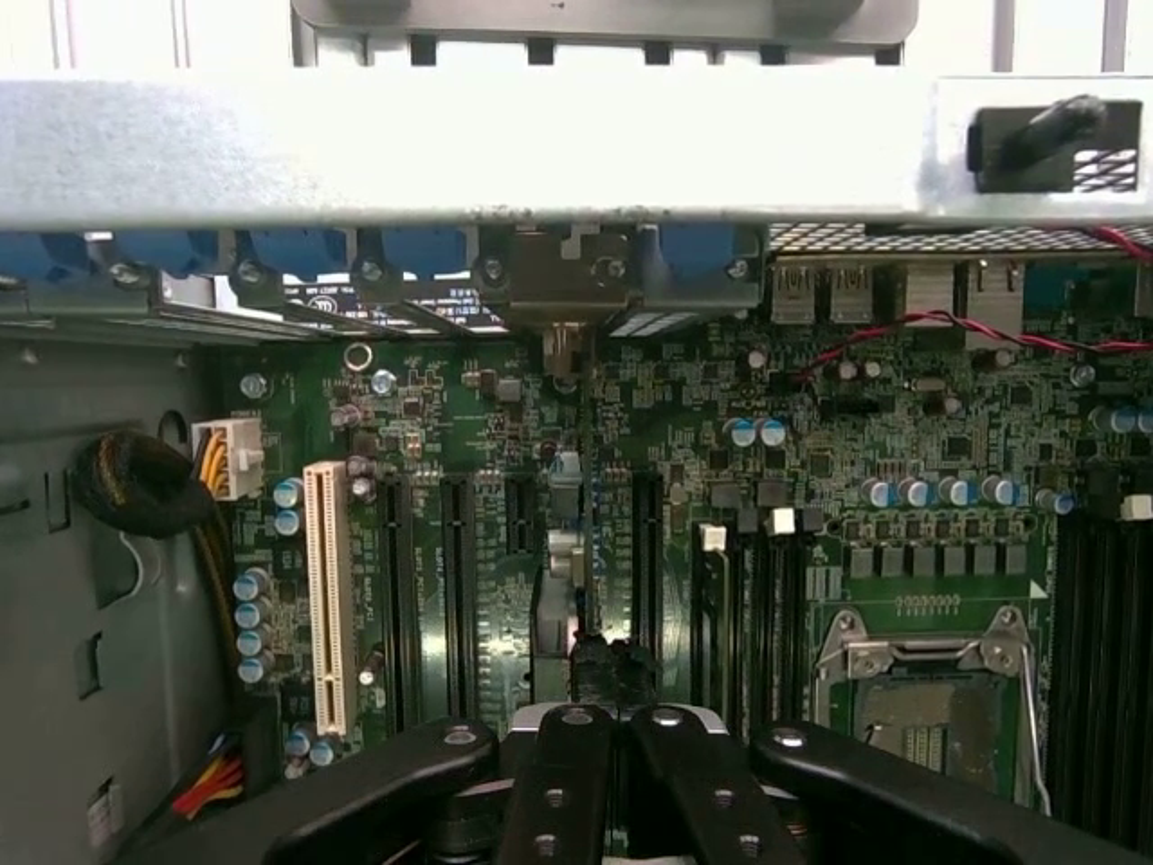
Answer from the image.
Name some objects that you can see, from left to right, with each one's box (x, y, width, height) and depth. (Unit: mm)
- black cable bundle: [74, 431, 142, 108]; 170 mm
- white power connector: [191, 418, 74, 83]; 209 mm
- green computer motherboard: [222, 315, 927, 489]; 234 mm
- blue capacitor: [232, 568, 38, 34]; 225 mm
- blue capacitor: [234, 598, 36, 31]; 225 mm
- blue capacitor: [236, 625, 34, 33]; 225 mm
- blue capacitor: [272, 478, 32, 32]; 223 mm
- blue capacitor: [274, 510, 27, 27]; 223 mm
- white expansion slot: [303, 461, 54, 274]; 218 mm
- black memory slot: [377, 476, 45, 259]; 232 mm
- black memory slot: [440, 476, 39, 243]; 230 mm
- black memory slot: [504, 476, 33, 79]; 227 mm
- black memory slot: [631, 472, 32, 193]; 228 mm
- black memory slot: [748, 532, 28, 198]; 233 mm
- black memory slot: [771, 537, 42, 182]; 230 mm
- black memory slot: [1049, 514, 50, 311]; 237 mm
- black memory slot: [1081, 524, 43, 312]; 239 mm
- black memory slot: [1108, 524, 41, 323]; 240 mm

